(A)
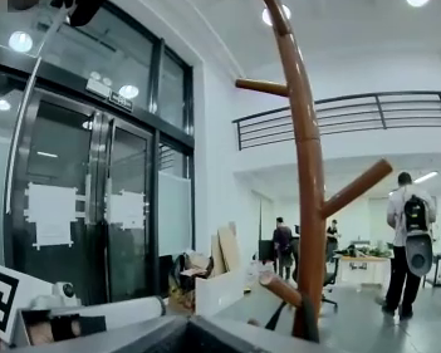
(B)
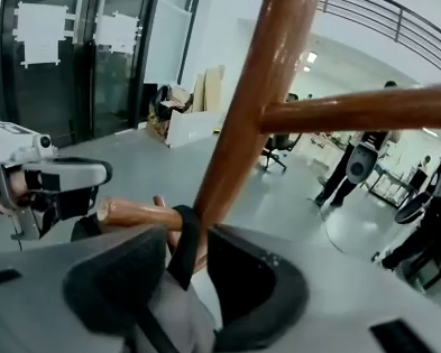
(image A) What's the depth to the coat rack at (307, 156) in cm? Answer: 25
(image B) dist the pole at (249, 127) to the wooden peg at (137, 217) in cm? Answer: 10
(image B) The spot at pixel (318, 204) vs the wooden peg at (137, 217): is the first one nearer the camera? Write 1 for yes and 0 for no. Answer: 0
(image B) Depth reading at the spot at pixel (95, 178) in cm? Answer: 16
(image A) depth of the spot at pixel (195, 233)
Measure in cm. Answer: 305
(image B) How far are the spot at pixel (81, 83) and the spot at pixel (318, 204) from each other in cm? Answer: 335
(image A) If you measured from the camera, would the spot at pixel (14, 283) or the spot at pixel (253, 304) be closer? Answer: spot at pixel (14, 283)
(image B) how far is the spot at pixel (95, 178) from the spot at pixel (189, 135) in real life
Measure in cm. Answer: 246
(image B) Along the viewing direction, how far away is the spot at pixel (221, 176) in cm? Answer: 12
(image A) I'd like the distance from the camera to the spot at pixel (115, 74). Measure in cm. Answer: 235
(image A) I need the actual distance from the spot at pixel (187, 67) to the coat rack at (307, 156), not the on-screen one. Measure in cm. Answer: 426
